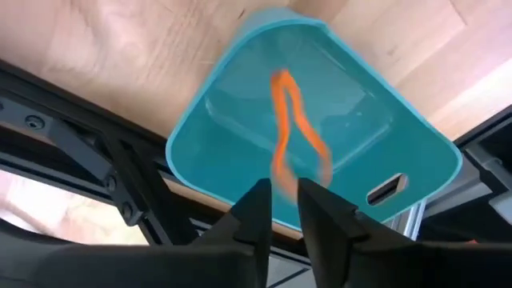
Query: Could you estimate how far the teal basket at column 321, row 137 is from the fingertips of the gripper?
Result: 0.10 metres
